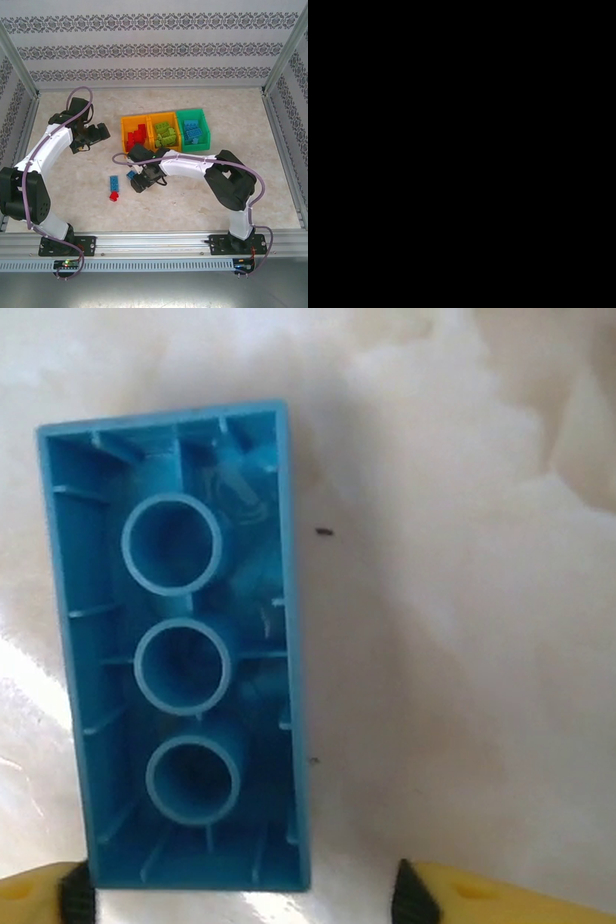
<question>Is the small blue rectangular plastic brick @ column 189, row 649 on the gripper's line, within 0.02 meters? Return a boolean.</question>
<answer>false</answer>
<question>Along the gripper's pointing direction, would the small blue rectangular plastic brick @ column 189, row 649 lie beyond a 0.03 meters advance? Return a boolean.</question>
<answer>false</answer>
